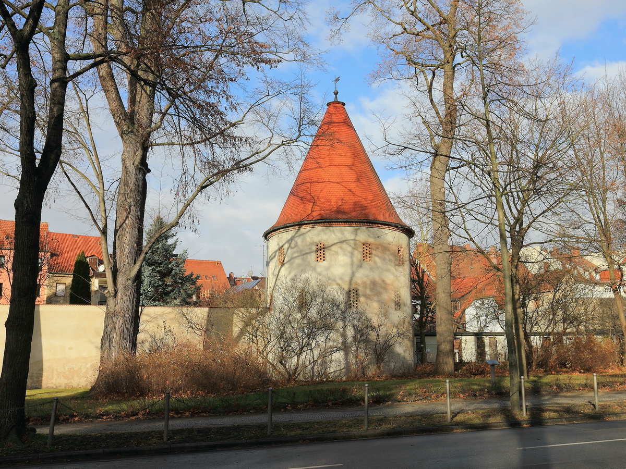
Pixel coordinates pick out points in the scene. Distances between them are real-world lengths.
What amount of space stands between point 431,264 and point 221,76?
84.2 ft

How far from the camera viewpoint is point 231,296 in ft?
82.9

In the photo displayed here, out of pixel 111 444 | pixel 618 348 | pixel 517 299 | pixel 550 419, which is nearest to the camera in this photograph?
pixel 111 444

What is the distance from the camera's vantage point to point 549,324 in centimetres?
2472

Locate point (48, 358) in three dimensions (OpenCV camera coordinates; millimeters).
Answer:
(-10181, 4765, 20375)

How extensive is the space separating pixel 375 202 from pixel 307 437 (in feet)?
50.2

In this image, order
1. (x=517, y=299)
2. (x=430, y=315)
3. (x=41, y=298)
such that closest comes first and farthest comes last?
(x=517, y=299)
(x=430, y=315)
(x=41, y=298)

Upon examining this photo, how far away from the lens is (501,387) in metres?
15.8

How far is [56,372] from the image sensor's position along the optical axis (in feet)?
66.7

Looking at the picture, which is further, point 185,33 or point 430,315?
point 430,315

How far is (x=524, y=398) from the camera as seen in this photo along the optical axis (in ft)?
36.3

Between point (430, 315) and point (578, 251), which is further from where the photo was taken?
point (430, 315)

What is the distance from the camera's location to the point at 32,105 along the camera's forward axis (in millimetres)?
8867

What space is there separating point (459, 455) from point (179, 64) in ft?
25.0

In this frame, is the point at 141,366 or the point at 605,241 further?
the point at 605,241

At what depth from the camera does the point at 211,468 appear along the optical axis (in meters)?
7.07

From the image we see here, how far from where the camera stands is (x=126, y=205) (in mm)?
14922

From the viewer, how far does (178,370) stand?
43.8ft

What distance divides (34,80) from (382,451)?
820cm

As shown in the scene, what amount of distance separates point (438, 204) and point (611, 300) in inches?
1016

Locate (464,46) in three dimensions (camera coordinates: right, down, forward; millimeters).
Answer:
(4373, -5427, 15289)

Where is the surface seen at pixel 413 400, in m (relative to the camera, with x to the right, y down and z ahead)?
(2.72, 4.49, 14.27)

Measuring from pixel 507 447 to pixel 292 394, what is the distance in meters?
6.69
